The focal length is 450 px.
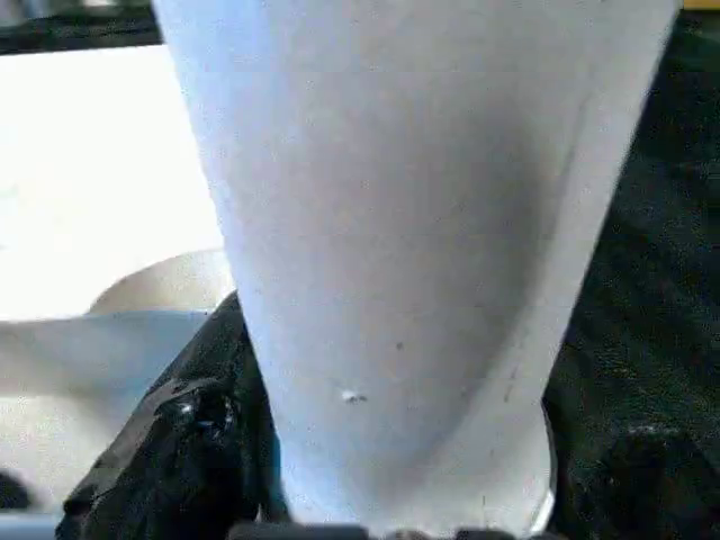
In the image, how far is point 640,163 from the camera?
24.2 cm

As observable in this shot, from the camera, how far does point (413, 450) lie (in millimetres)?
69

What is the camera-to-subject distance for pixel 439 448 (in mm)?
69

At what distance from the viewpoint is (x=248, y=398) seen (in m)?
0.073

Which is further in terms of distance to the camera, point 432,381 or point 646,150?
point 646,150

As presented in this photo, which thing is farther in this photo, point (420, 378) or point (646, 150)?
point (646, 150)

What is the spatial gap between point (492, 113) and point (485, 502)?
0.068m

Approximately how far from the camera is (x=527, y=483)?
0.077m

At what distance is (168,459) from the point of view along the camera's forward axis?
6.2 cm

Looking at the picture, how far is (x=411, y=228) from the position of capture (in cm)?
4.8

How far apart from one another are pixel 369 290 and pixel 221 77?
2.8 cm

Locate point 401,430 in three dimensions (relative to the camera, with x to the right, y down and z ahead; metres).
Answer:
(0.006, 0.024, 0.066)

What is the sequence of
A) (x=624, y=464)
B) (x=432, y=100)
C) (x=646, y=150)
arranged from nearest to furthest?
(x=432, y=100), (x=624, y=464), (x=646, y=150)

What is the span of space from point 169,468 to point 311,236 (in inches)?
1.57

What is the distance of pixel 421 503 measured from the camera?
7.7 cm

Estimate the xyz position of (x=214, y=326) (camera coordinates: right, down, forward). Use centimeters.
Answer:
(-2.6, 1.1, 8.0)

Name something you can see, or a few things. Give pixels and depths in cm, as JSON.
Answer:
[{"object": "leg", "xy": [405, 246], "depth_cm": 5.0}]
